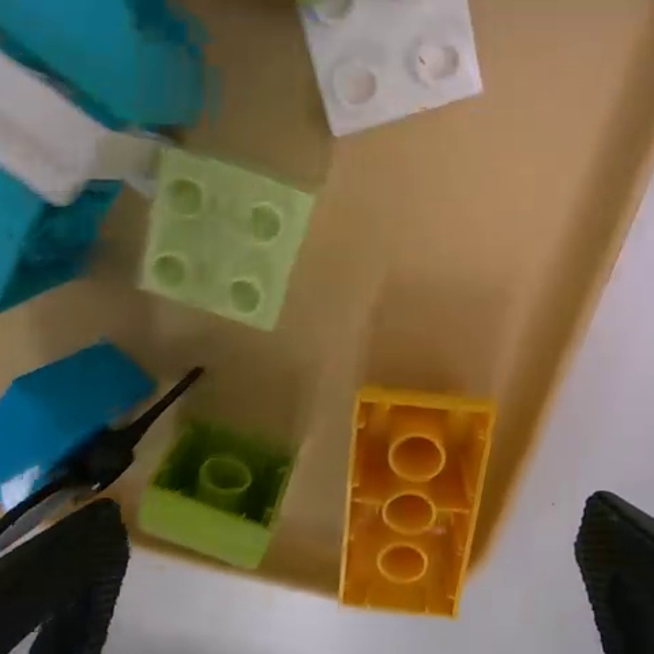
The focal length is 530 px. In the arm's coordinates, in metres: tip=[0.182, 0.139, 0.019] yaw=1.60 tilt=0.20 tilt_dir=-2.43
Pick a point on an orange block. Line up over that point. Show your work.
Orange block: at (410, 508)
Going straight down, the gripper lands at: (371, 435)
Gap right in the picture ≈ 0.009 m
Gap up in the picture ≈ -0.020 m
Picture right, in the arm's axes = (cos(yaw), sin(yaw)) = (cos(1.60), sin(1.60)) = (-0.029, 1.000)
Picture up, in the arm's axes = (-sin(yaw), cos(yaw)) = (-1.000, -0.029)
Move = gap right × picture right + gap up × picture up = 0.009 × (-0.029, 1.000) + (-0.020) × (-1.000, -0.029) = (0.020, 0.010) m
Target = tip + move = (0.182, 0.139) + (0.020, 0.010) = (0.202, 0.149) m
Distance to move = √(0.020² + 0.010²) = 0.022 m
Lined up already (within 0.02 m)? 0.022 ≥ 0.02, so no
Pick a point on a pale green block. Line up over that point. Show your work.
Pale green block: at (226, 239)
Going straight down, the gripper lands at: (371, 435)
Gap right in the picture ≈ -0.029 m
Gap up in the picture ≈ 0.047 m
Picture right, in the arm's axes = (cos(yaw), sin(yaw)) = (cos(1.60), sin(1.60)) = (-0.029, 1.000)
Picture up, in the arm's axes = (-sin(yaw), cos(yaw)) = (-1.000, -0.029)
Move = gap right × picture right + gap up × picture up = -0.029 × (-0.029, 1.000) + 0.047 × (-1.000, -0.029) = (-0.046, -0.030) m
Target = tip + move = (0.182, 0.139) + (-0.046, -0.030) = (0.136, 0.109) m
Distance to move = √((-0.046)² + (-0.030)²) = 0.055 m
Lined up already (within 0.02 m)? 0.055 ≥ 0.02, so no
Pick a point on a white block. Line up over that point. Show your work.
White block: at (393, 61)
Going straight down, the gripper lands at: (371, 435)
Gap right in the picture ≈ 0.004 m
Gap up in the picture ≈ 0.081 m
Picture right, in the arm's axes = (cos(yaw), sin(yaw)) = (cos(1.60), sin(1.60)) = (-0.029, 1.000)
Picture up, in the arm's axes = (-sin(yaw), cos(yaw)) = (-1.000, -0.029)
Move = gap right × picture right + gap up × picture up = 0.004 × (-0.029, 1.000) + 0.081 × (-1.000, -0.029) = (-0.081, 0.002) m
Target = tip + move = (0.182, 0.139) + (-0.081, 0.002) = (0.101, 0.141) m
Distance to move = √((-0.081)² + 0.002²) = 0.081 m
Lined up already (within 0.02 m)? 0.081 ≥ 0.02, so no
